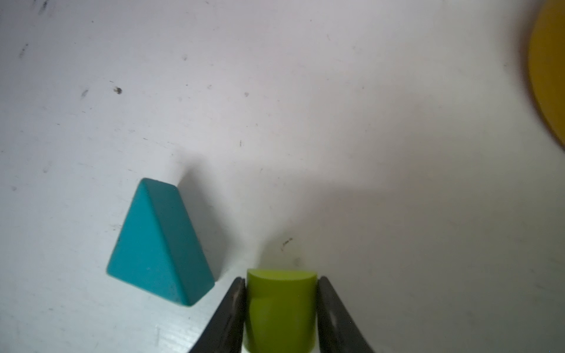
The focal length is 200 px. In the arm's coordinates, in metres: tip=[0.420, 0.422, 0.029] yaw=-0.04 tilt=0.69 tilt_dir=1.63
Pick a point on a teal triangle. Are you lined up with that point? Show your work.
Teal triangle: at (156, 241)
Going straight down, the gripper lands at: (281, 288)
Error right in the image ≈ -0.053 m
Error up in the image ≈ 0.020 m
Image right, in the arm's axes = (cos(yaw), sin(yaw)) = (cos(-0.04), sin(-0.04)) = (0.999, -0.040)
Image up, in the arm's axes = (-sin(yaw), cos(yaw)) = (0.040, 0.999)
Move = error right × image right + error up × image up = -0.053 × (0.999, -0.040) + 0.020 × (0.040, 0.999) = (-0.052, 0.022) m
Goal = tip + move = (0.420, 0.422) + (-0.052, 0.022) = (0.368, 0.444) m
Length of the move = √((-0.052)² + 0.022²) = 0.056 m
Lined up (within 0.02 m)? 0.056 ≥ 0.02, so no
